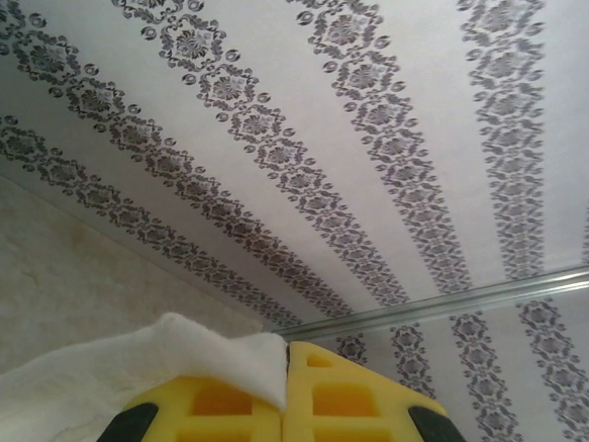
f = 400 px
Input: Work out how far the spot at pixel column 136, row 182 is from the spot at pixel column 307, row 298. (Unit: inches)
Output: 19.0 inches.
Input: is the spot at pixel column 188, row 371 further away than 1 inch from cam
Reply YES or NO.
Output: YES.
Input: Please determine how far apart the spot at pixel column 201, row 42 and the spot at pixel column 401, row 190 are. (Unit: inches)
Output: 13.7 inches.
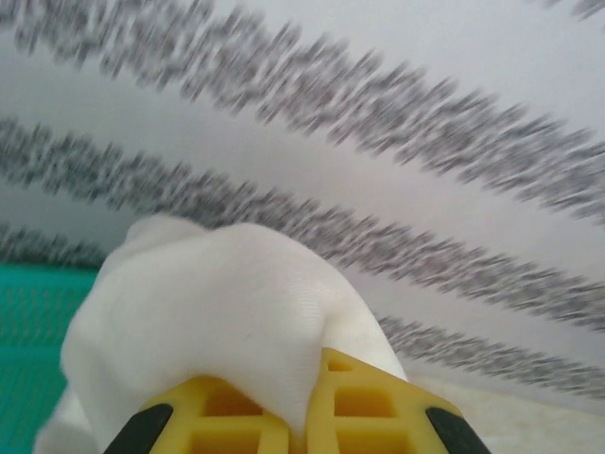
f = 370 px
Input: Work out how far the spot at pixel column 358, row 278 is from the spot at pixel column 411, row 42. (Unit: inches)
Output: 9.5 inches.
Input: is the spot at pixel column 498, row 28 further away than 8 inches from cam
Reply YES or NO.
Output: YES.
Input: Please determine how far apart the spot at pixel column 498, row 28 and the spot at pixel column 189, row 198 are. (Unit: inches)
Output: 11.0 inches.
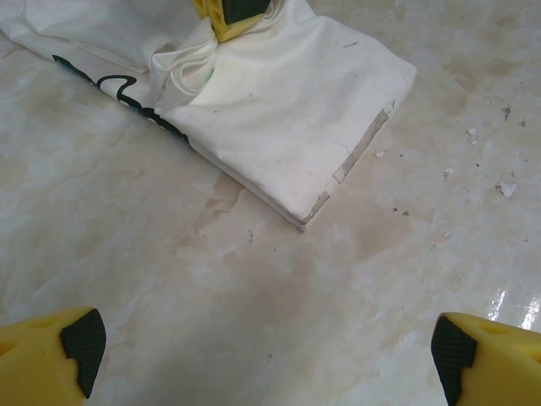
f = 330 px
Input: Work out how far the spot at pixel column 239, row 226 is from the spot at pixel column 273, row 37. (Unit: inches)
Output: 6.3 inches.
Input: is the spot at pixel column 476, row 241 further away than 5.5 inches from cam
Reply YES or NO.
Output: YES.
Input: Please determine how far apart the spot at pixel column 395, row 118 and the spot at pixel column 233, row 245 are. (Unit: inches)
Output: 6.9 inches.
